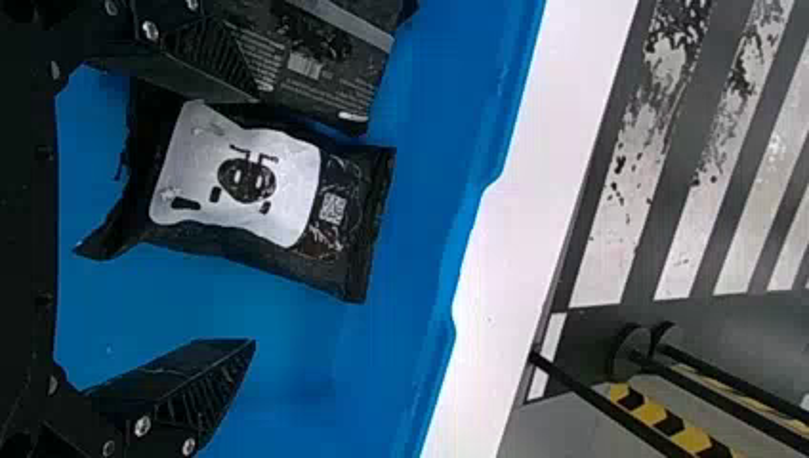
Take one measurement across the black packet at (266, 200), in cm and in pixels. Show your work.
Actual size ≈ 12.1 cm
Opposite edges: (129, 173), (378, 223)
Size in the image = √((378 - 129)² + (223 - 173)²) = 254 px
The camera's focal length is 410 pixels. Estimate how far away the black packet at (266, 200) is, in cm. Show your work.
Distance from the camera = focal length × actual size / size in the image = 410 × 12.1 / 254 = 19.5 cm
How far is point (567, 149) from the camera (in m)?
0.351
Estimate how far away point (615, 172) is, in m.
1.677
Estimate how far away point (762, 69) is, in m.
2.080
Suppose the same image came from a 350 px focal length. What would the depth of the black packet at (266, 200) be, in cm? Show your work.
Distance from the camera = focal length × actual size / size in the image = 350 × 12.1 / 254 = 16.7 cm
